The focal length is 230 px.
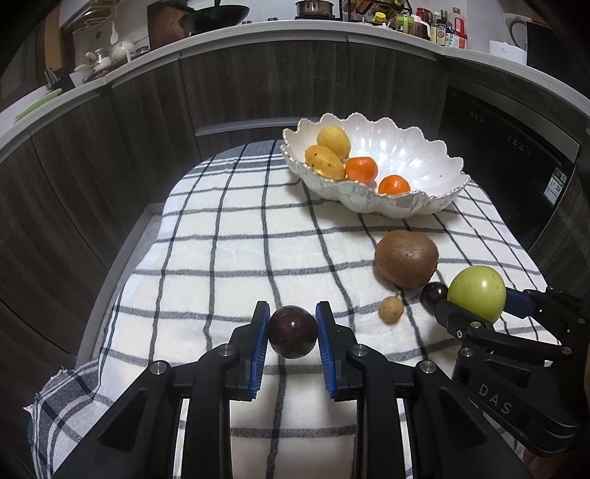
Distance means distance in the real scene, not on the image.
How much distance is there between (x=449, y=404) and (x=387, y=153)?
16.67 inches

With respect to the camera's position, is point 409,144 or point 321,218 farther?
point 409,144

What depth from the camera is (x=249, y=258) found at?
0.781 feet

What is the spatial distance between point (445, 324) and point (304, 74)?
2.694 feet

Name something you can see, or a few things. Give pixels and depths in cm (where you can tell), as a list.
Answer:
- checked cloth [228,236]: 26.1 cm
- dark purple fruit [292,332]: 9.9 cm
- speckled yellow fruit [325,162]: 30.3 cm
- white scalloped bowl [417,154]: 34.2 cm
- lemon [333,142]: 33.0 cm
- wok [217,16]

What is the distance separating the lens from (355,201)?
0.759ft

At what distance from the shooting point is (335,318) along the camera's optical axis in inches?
7.34

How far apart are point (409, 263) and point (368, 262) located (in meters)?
0.06

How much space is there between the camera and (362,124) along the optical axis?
1.249 feet

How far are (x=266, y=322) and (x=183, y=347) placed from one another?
11.9 centimetres

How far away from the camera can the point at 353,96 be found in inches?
26.15

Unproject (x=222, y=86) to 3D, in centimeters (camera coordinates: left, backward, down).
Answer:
(25.0, -62.8, -58.9)

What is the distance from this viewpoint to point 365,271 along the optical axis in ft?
0.73

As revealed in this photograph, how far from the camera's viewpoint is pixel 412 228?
0.865 ft

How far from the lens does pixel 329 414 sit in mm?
132

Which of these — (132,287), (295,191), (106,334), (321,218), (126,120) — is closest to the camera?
(106,334)

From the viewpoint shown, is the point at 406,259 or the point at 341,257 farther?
the point at 341,257

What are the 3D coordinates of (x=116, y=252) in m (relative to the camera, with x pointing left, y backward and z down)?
(0.776, -0.778, 0.010)
